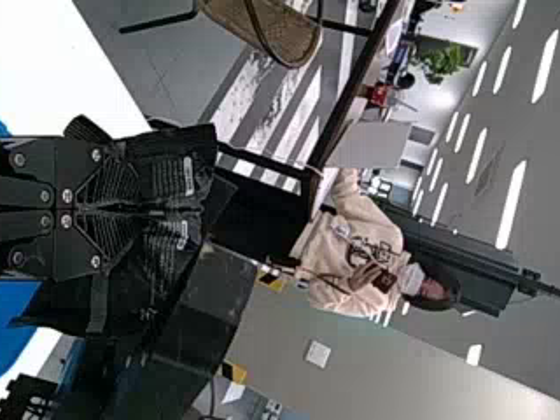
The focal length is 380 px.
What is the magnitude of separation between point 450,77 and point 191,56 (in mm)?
8839

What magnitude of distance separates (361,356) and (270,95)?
2.266m

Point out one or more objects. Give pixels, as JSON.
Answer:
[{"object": "packet", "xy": [170, 184]}]

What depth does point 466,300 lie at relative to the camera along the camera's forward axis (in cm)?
173.7

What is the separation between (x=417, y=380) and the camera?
211.7cm

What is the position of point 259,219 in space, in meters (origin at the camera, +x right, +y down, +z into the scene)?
(-0.100, 0.046, 1.827)

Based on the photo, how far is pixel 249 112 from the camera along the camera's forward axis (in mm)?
3074

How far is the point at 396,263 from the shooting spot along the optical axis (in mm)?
1626

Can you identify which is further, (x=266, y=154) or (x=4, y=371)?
(x=266, y=154)

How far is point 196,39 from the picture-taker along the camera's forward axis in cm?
203.2

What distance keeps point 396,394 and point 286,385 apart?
24.14 inches

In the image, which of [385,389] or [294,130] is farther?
[294,130]

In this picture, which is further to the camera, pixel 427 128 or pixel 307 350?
pixel 427 128

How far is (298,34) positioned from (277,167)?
1.733 feet

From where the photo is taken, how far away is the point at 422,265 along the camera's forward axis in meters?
1.736

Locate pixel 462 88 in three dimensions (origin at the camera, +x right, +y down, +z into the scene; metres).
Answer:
(4.347, -2.910, 9.193)

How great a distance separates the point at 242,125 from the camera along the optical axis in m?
3.002

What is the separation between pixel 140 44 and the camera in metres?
1.642
